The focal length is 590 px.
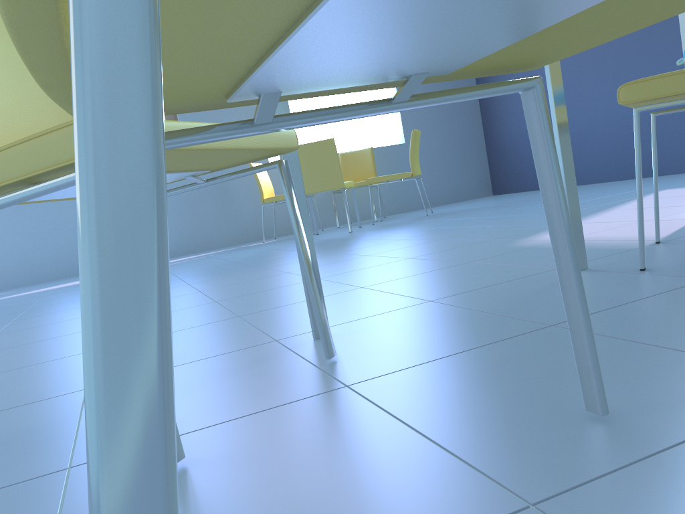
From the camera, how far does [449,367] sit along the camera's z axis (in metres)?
0.81

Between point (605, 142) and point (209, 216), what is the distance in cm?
354

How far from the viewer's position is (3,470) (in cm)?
72

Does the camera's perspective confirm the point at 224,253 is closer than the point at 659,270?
No

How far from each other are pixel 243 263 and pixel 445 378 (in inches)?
102

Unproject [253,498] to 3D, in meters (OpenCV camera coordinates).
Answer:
(-0.08, 0.22, 0.54)

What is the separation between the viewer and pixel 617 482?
0.46 metres

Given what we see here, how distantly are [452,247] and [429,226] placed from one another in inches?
51.9

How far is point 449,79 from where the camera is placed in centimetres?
51

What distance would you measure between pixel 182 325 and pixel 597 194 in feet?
10.1

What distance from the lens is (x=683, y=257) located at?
1285 mm

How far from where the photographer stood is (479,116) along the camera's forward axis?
6509mm

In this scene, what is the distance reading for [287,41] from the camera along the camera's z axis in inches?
10.8

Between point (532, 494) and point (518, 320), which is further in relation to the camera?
point (518, 320)

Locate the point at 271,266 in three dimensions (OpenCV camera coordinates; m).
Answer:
(-0.33, 0.05, 2.78)

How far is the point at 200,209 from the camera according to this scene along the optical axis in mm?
5476

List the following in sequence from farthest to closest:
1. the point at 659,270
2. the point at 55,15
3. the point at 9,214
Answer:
the point at 9,214, the point at 659,270, the point at 55,15

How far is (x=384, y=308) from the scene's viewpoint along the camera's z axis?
51.2 inches

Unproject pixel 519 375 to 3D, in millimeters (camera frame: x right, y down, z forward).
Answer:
(218, 147, 732)

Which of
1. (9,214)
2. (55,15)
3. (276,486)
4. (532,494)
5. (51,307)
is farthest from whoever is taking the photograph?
(9,214)

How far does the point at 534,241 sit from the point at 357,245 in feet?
4.01

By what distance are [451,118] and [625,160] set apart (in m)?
2.05

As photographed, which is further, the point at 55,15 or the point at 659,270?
the point at 659,270
